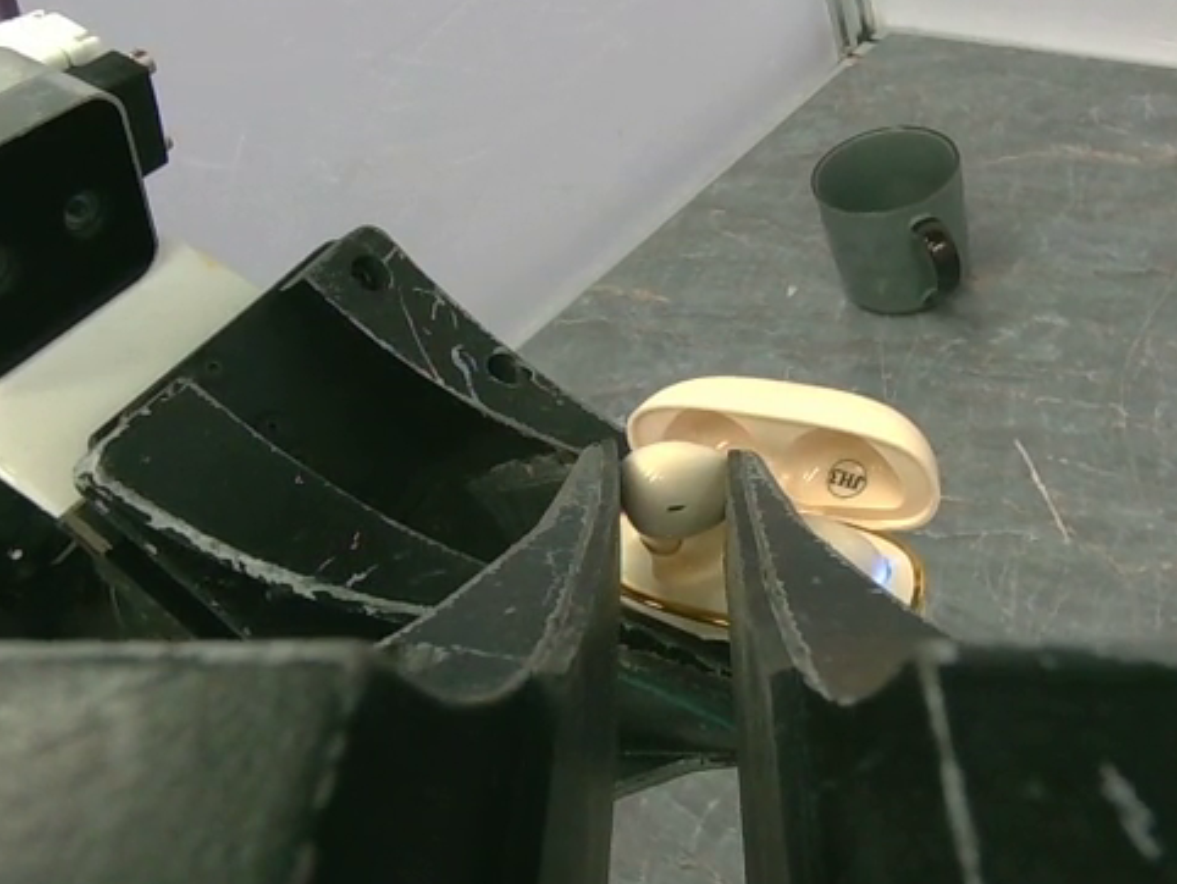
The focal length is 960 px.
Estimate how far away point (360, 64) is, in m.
0.63
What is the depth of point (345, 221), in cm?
66.0
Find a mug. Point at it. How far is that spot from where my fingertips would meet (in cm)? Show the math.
Where the fingertips would meet: at (679, 475), depth ≈ 14.9 cm
Mug: at (887, 186), depth ≈ 60.7 cm
Ahead = object depth − fingertip depth = 60.7 − 14.9 = 45.8 cm
Right of the fingertips ≈ 12.7 cm
Down from the fingertips ≈ -11.9 cm
Total distance = √(ahead² + right² + down²) = √(45.8² + 12.7² + (-11.9)²) = 49.0 cm
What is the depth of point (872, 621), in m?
0.08
